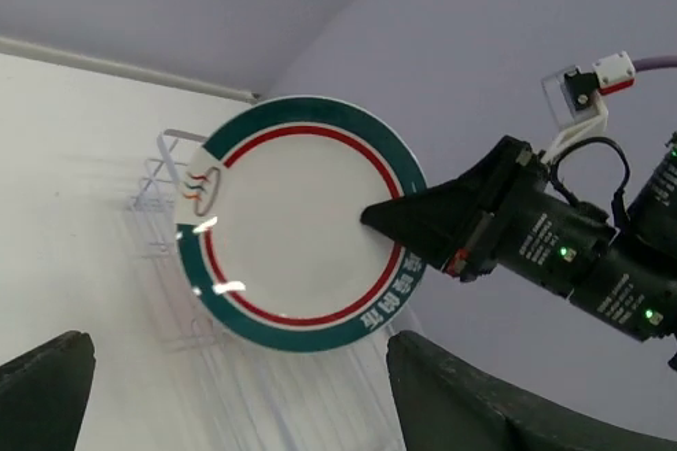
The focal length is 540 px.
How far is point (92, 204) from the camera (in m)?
0.571
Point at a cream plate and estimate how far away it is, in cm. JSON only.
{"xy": [279, 255], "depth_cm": 42.6}
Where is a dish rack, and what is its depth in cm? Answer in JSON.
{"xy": [306, 439], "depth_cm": 60.1}
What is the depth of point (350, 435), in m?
0.656
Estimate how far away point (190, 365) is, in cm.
54.5
